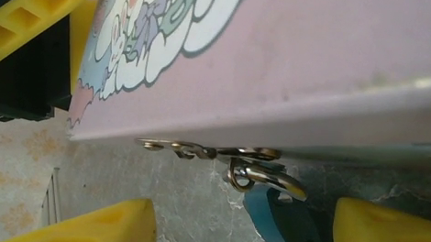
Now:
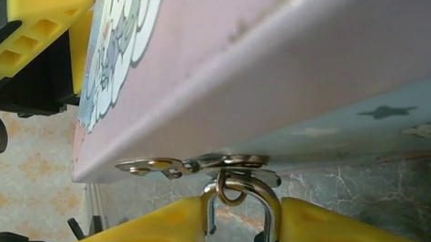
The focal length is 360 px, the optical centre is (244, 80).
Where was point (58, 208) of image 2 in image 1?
[7, 227]
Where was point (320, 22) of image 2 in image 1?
moved
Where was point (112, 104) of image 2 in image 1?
moved
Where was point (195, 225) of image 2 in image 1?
on the gripper
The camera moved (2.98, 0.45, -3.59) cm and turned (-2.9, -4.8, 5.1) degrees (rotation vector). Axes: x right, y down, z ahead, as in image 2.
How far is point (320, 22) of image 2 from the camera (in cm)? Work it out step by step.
Same point in image 1: it moved, so can't triangulate
Depth by eye ≈ 2.4 cm
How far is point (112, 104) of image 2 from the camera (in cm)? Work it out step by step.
Same point in image 1: it moved, so can't triangulate
Depth by eye ≈ 7.8 cm
